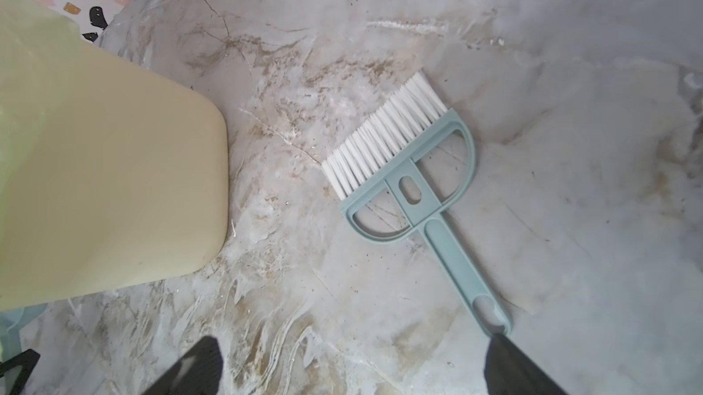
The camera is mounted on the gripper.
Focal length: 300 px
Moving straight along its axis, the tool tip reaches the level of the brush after 15.2 centimetres.
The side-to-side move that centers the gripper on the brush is 1.4 centimetres to the right.
